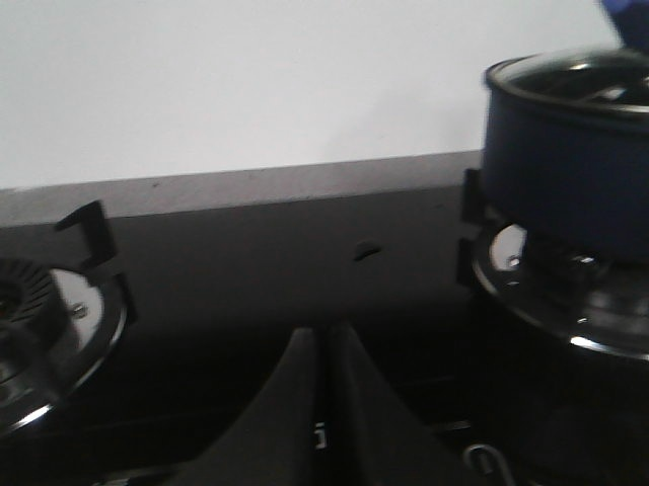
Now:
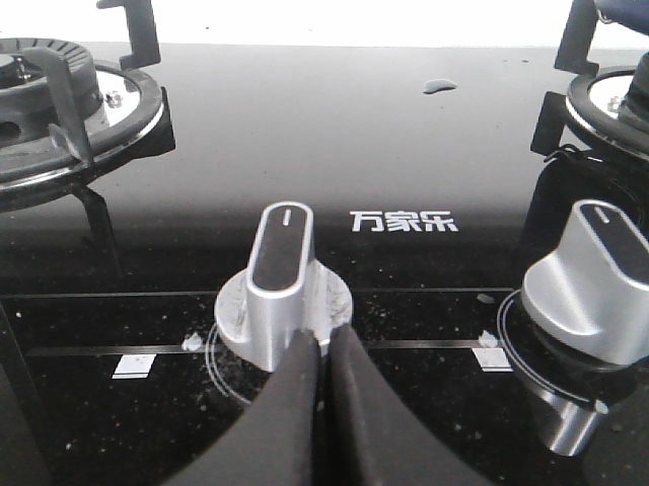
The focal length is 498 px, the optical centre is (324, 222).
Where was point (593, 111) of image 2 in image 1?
[494, 275]
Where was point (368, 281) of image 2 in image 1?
out of view
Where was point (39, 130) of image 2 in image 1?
[16, 372]
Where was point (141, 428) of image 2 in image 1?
out of view
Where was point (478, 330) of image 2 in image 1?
out of view
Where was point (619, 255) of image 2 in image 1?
out of view
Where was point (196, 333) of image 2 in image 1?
out of view
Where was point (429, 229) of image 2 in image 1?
hidden
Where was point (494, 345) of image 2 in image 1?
out of view
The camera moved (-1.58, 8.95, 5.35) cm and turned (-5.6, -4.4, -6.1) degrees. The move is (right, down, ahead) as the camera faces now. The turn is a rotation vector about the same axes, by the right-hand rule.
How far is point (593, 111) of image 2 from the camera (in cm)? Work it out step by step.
Match in image 1: (494, 275)
Lens distortion: small
Without the rotation = (494, 275) rotated by (5.6, 4.4, 6.1) degrees = (532, 247)
Disparity in y = 247 - 111 = 136 px
Pixels from centre = 247 - 222 = 25 px
Depth = (focal length * move down - pixels from centre * move ahead) / disparity = (498 * 8.95 - 25 * 5.35) / 136 = (4457.1 - 133.75) / 136 = 4323.35 / 136 = 31.8 cm
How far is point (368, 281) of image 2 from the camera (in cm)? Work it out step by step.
Match in image 1: out of view, so can't triangulate
Estimated depth ~ 20.0 cm
